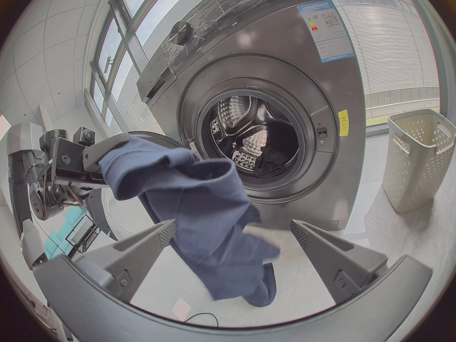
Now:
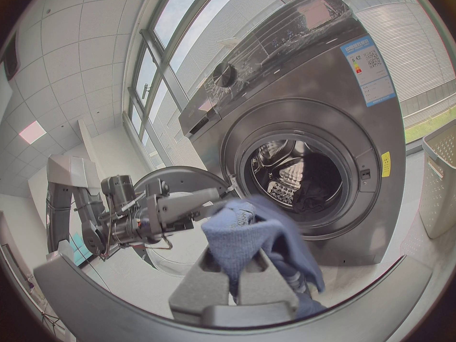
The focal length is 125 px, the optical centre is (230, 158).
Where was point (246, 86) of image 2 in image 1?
[201, 42]
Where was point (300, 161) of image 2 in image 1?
[263, 129]
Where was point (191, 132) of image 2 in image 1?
[148, 96]
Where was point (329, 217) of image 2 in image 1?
[288, 178]
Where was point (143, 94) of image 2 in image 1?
[106, 68]
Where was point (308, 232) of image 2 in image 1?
[267, 196]
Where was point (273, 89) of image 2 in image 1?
[228, 44]
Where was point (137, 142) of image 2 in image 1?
[100, 122]
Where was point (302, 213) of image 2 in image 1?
[262, 177]
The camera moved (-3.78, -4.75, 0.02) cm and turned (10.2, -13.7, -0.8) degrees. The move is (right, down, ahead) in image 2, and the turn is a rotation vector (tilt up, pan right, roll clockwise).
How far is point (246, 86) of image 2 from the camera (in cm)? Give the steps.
In image 1: (201, 42)
Lens distortion: too large to triangulate
Depth ≈ 24.7 cm
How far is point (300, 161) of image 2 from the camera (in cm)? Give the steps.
In image 1: (263, 129)
Lens distortion: too large to triangulate
Depth ≈ 53.7 cm
